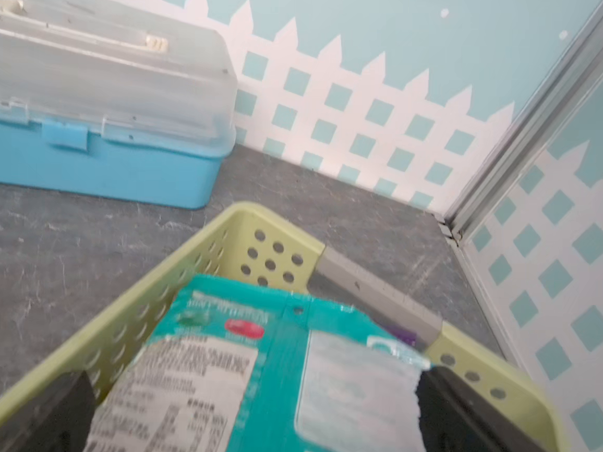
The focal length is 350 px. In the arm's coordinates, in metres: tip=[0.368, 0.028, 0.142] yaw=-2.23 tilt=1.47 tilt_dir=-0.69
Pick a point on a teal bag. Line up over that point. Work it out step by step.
Teal bag: pixel (276, 356)
Where the gripper would land: (231, 448)
Offset right in the image ≈ 0.018 m
Offset up in the image ≈ 0.037 m
Image right, in the arm's axes = (cos(yaw), sin(yaw)) = (cos(-2.23), sin(-2.23)) = (-0.612, -0.790)
Image up, in the arm's axes = (-sin(yaw), cos(yaw)) = (0.790, -0.612)
Move = offset right * image right + offset up * image up = 0.018 * (-0.612, -0.790) + 0.037 * (0.790, -0.612) = (0.018, -0.037) m
New position = tip + move = (0.368, 0.028) + (0.018, -0.037) = (0.386, -0.009) m
Distance to move = sqrt(0.018^2 + (-0.037)^2) = 0.041 m
Lined up already (within 0.02 m)? 0.041 >= 0.02, so no
